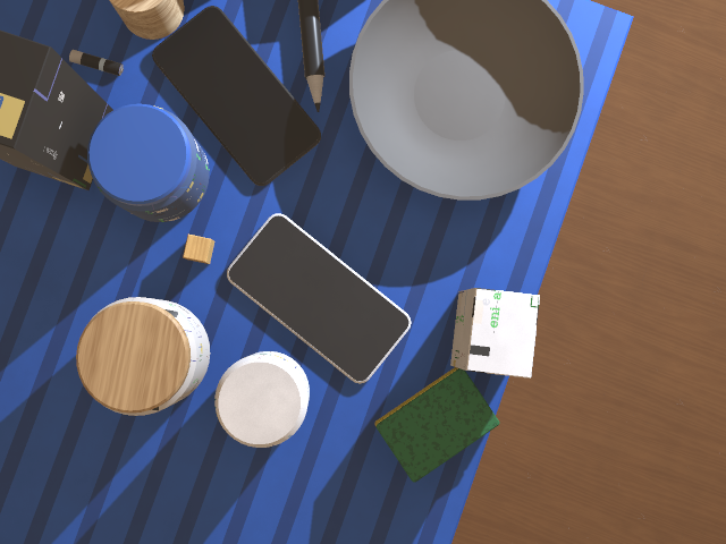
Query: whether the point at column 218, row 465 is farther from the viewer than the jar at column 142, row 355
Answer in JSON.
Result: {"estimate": true}
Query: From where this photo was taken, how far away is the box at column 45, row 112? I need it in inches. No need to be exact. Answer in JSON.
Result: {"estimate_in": 26}
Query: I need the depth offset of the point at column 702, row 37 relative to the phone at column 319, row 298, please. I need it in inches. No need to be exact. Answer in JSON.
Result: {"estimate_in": 31}
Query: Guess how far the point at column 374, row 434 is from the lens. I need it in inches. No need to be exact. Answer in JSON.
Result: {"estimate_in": 32}
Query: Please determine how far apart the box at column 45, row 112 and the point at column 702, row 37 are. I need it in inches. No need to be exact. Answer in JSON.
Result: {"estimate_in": 49}
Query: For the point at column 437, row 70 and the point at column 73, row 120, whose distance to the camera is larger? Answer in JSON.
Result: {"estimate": "point at column 437, row 70"}
